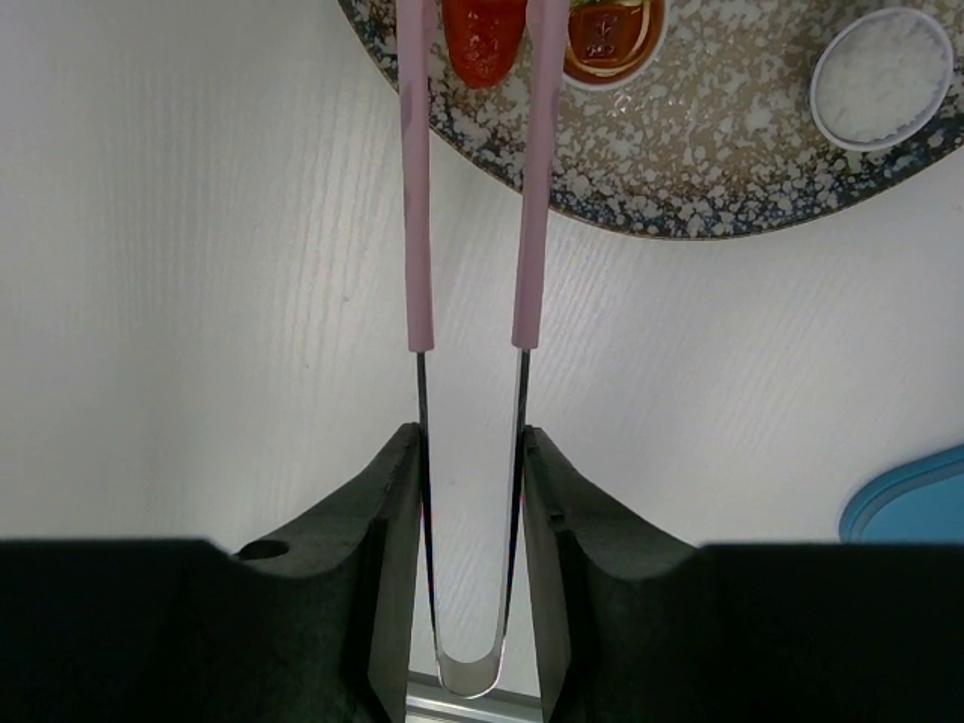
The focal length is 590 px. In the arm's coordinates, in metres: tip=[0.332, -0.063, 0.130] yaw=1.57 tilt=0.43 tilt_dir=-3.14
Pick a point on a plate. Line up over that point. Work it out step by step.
Plate: at (723, 167)
Going straight down, the gripper lands at: (481, 294)
Offset right in the picture ≈ 0.092 m
Offset up in the picture ≈ 0.055 m
Picture right, in the arm's axes = (cos(yaw), sin(yaw)) = (cos(1.57), sin(1.57)) = (0.001, 1.000)
Picture up, in the arm's axes = (-sin(yaw), cos(yaw)) = (-1.000, 0.001)
Move = offset right · picture right + offset up · picture up = 0.092 · (0.001, 1.000) + 0.055 · (-1.000, 0.001) = (-0.055, 0.092) m
New position = tip + move = (0.332, -0.063) + (-0.055, 0.092) = (0.277, 0.029) m
Length of the move = √((-0.055)² + 0.092²) = 0.107 m
Lined up before moving (within 0.02 m)? 0.107 ≥ 0.02, so no
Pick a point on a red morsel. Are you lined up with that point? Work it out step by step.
Red morsel: at (482, 36)
Going straight down, the gripper lands at: (481, 294)
Offset right in the picture ≈ 0.000 m
Offset up in the picture ≈ 0.097 m
Picture right, in the arm's axes = (cos(yaw), sin(yaw)) = (cos(1.57), sin(1.57)) = (0.001, 1.000)
Picture up, in the arm's axes = (-sin(yaw), cos(yaw)) = (-1.000, 0.001)
Move = offset right · picture right + offset up · picture up = 0.000 · (0.001, 1.000) + 0.097 · (-1.000, 0.001) = (-0.097, 0.000) m
New position = tip + move = (0.332, -0.063) + (-0.097, 0.000) = (0.235, -0.063) m
Length of the move = √((-0.097)² + 0.000²) = 0.097 m
Lined up (within 0.02 m)? 0.097 ≥ 0.02, so no
